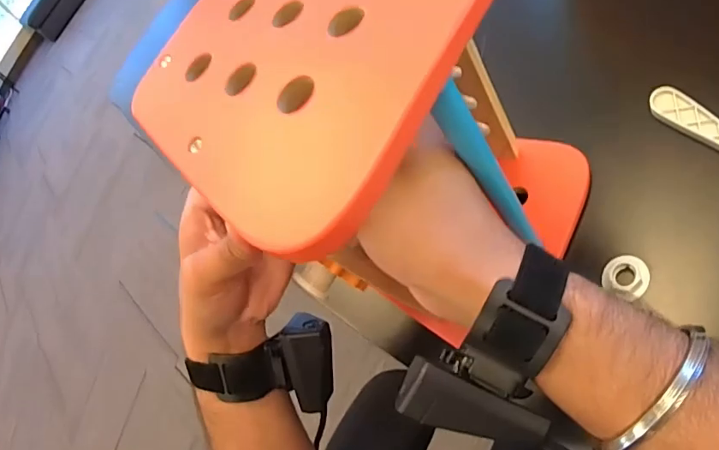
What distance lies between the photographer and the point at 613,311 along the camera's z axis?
0.666 feet

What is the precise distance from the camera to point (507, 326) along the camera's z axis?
209 mm

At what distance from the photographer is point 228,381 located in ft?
1.141

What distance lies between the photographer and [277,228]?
0.166 meters

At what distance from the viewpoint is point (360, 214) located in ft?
0.526

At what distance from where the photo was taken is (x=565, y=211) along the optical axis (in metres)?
0.359

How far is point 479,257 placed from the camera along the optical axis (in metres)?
0.216

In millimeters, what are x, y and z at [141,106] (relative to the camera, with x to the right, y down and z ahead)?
(-111, -53, 242)

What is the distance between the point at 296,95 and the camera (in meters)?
0.187

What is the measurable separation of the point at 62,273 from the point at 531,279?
8.778 ft

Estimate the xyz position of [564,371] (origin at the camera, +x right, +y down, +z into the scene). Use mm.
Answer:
(85, 66, 210)

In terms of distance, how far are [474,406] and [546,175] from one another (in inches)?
8.10

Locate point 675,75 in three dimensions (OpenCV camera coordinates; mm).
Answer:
(358, -169, 507)

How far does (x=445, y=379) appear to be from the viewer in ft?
0.760
